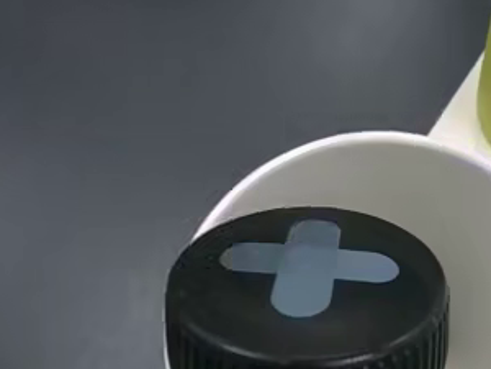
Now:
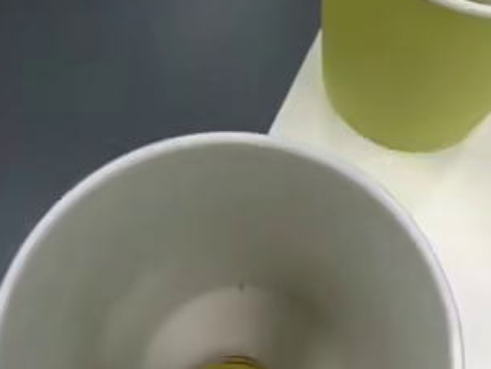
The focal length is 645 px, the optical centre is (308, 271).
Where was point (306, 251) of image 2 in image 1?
[449, 260]
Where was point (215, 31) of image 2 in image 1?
[361, 60]
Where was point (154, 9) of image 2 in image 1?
[307, 34]
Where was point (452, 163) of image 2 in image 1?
out of view
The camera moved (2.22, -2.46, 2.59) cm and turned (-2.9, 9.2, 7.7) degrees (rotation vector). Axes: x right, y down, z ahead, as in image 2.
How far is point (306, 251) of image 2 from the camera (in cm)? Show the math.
Match in image 1: (449, 260)
Lens distortion: small
Corrected for the turn = (449, 260) rotated by (2.9, -9.2, -7.7) degrees = (339, 216)
Disparity in y = 216 - 251 = -35 px
Pixels from centre = 216 - 271 = -55 px
Depth = (focal length * move down - pixels from centre * move ahead) / disparity = (645 * (-2.46) - (-55) * 2.59) / (-35) = (-1586.7 - (-142.45)) / (-35) = -1444.25 / (-35) = 41.3 cm
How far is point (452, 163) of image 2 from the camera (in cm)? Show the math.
Match in image 1: out of view, so can't triangulate
Depth by eye: about 55.9 cm
